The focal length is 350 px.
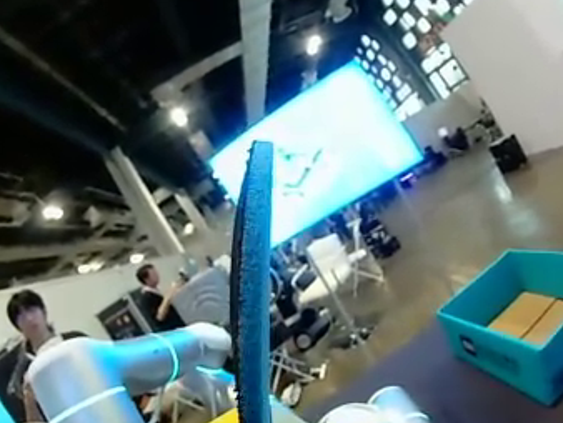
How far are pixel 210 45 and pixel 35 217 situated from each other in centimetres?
427.7

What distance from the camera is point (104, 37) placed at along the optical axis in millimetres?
4186

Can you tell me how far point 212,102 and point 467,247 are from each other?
5711 mm

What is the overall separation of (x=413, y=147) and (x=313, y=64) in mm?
6426

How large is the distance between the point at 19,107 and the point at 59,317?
2.969m

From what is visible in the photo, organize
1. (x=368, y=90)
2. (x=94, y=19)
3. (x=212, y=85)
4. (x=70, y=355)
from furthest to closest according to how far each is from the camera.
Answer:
(x=212, y=85) → (x=94, y=19) → (x=368, y=90) → (x=70, y=355)

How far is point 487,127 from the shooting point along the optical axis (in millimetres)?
5988

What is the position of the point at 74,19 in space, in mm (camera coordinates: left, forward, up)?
(2623, 3578, 2730)

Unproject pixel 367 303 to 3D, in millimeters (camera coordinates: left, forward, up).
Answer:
(-970, 3750, -1006)

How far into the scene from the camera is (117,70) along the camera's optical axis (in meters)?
4.900

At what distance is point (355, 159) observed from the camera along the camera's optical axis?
179.6cm

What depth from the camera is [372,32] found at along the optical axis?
290.21 inches

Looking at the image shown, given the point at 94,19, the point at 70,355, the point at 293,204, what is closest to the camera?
the point at 70,355

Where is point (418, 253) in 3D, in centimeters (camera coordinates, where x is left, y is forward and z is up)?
(-174.8, 420.9, -48.5)

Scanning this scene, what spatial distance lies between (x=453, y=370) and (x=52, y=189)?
21.298 feet

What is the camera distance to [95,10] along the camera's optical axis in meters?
3.697

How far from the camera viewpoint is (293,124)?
1.861 meters

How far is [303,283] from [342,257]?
491 mm

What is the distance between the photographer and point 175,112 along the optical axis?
639.2 centimetres

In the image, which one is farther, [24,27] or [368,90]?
[24,27]

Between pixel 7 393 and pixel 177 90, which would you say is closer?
pixel 7 393

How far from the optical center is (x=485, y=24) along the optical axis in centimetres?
420.2
